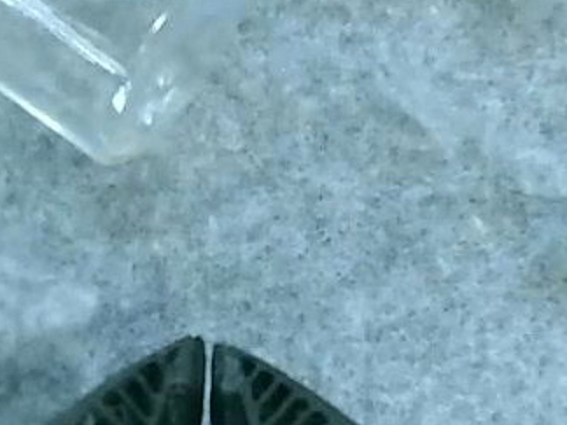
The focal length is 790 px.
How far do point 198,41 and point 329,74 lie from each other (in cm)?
2.7

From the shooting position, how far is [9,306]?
0.14 meters

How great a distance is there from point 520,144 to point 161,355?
0.08 m

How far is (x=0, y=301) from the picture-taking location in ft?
0.46

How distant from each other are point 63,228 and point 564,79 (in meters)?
0.10

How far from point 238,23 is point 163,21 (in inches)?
0.58

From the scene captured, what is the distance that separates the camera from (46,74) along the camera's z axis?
0.494 feet

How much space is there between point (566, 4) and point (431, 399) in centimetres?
8.5

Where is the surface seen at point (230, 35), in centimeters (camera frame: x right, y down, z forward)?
(-1.1, -3.5, 15.6)

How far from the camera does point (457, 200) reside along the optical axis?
0.15 m

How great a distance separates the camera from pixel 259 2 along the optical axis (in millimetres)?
158

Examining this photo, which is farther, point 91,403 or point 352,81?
point 352,81

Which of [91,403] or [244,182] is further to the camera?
[244,182]

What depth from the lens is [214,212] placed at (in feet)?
0.49

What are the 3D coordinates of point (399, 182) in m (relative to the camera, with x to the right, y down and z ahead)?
(0.023, -0.006, 0.154)

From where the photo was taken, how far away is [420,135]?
156 millimetres

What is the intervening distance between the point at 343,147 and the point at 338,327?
3.5 centimetres

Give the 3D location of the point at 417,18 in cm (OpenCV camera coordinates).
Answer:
(2.7, -3.9, 16.1)

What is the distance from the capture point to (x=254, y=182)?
0.496 feet

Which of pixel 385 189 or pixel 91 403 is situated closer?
pixel 91 403

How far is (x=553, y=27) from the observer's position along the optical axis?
163 millimetres
